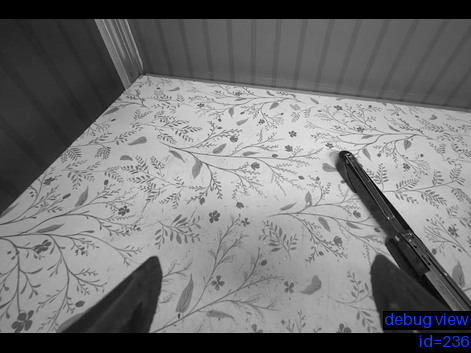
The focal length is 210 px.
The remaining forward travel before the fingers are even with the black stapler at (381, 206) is 167 millimetres.
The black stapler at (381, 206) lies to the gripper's right.
